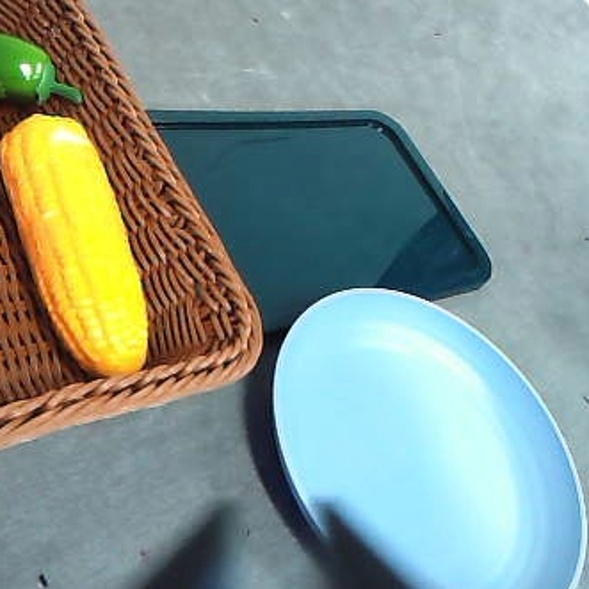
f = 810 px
I need to know whether the corn at pixel column 72, row 242 is less than 0.1 m from the hand's fingertips.
=> nope
Does the basket at pixel column 178, row 219 appear on the left or right relative to the tool tip?
=> Left for the basket at pixel column 178, row 219.
How far off is the basket at pixel column 178, row 219 from whoever took this picture? Roughly is fine.
=> I'd estimate 0.38 m.
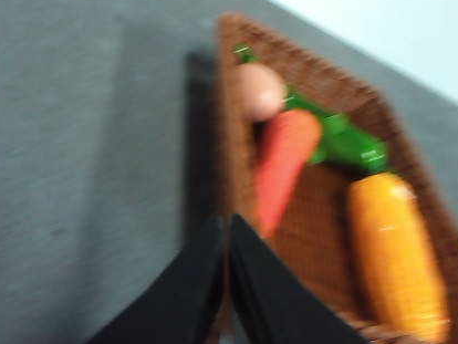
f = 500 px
I need to know whether the round peach-coloured fruit at pixel column 258, row 92 is less than 0.1 m from the hand's fingertips.
=> nope
Does the red-orange carrot at pixel column 282, row 168 appear on the left or right relative to the tool tip?
=> Right for the red-orange carrot at pixel column 282, row 168.
How far off is the red-orange carrot at pixel column 282, row 168 from whoever took this picture? Roughly is fine.
=> I'd estimate 0.33 m.
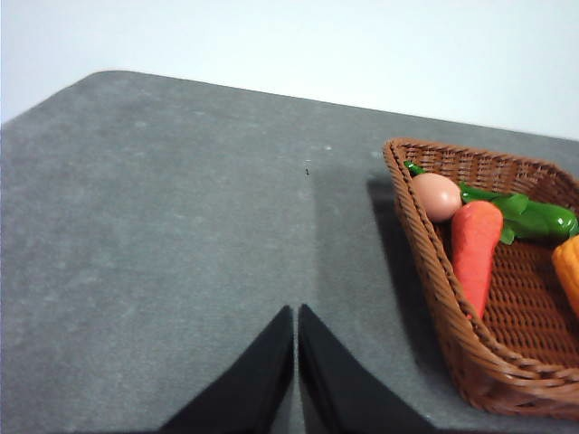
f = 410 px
I need to know whether the egg at pixel column 437, row 196 is less than 0.44 m from the hand's fingertips.
=> yep
Does the basket at pixel column 425, row 225 appear on the left or right relative to the tool tip?
=> Right for the basket at pixel column 425, row 225.
How far off is the basket at pixel column 425, row 225 from whoever took this picture? Roughly is fine.
=> I'd estimate 0.29 m.
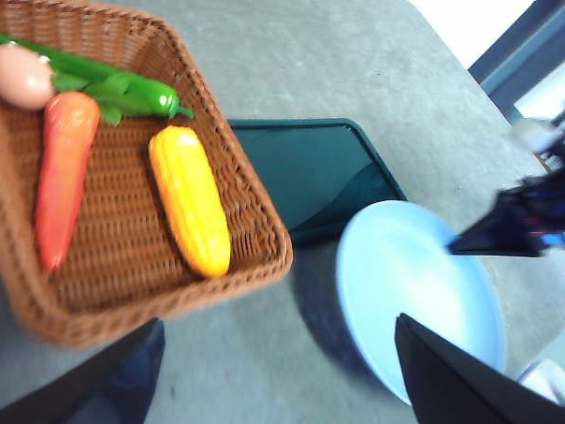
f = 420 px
I need to know whether the brown woven wicker basket at pixel column 256, row 200 is less than 0.3 m from the hand's fingertips.
=> yep
Does the dark rectangular tray at pixel column 311, row 172 appear on the left or right relative to the tool tip?
=> Right for the dark rectangular tray at pixel column 311, row 172.
How far off is the dark rectangular tray at pixel column 311, row 172 from whoever took this picture? Roughly is fine.
=> I'd estimate 0.51 m.
